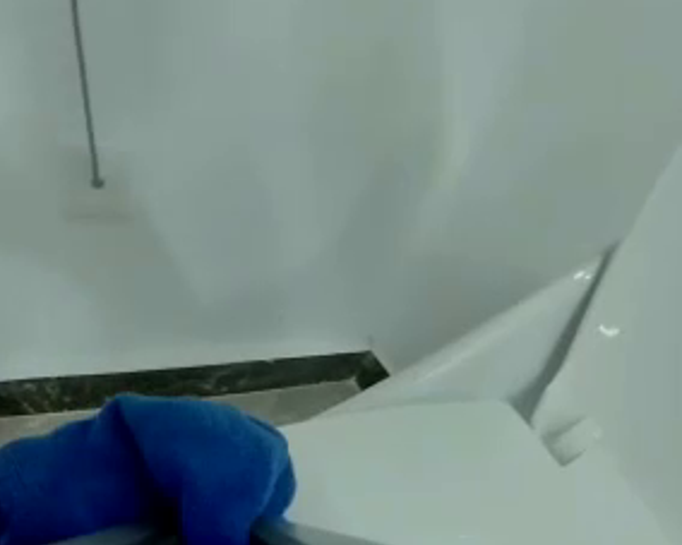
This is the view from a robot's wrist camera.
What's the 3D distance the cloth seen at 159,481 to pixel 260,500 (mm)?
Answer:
31 millimetres.
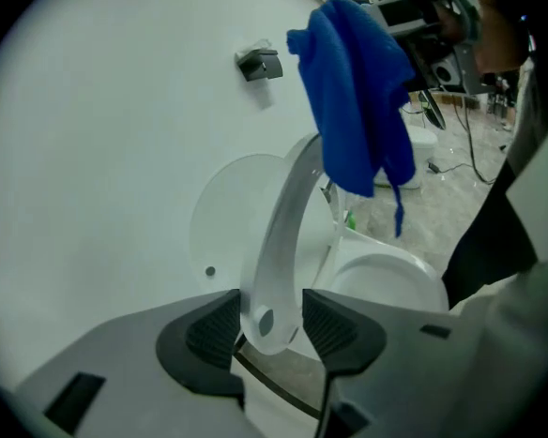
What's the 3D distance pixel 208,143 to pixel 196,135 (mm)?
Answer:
45 millimetres.
